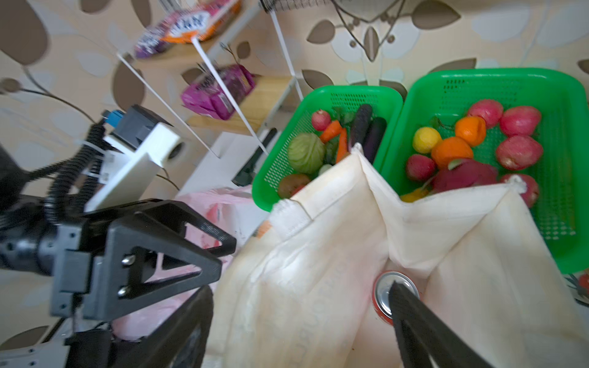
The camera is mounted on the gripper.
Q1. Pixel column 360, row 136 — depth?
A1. 49.0 cm

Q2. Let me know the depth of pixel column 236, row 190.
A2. 62.4 cm

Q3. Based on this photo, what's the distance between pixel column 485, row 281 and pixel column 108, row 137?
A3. 32.0 cm

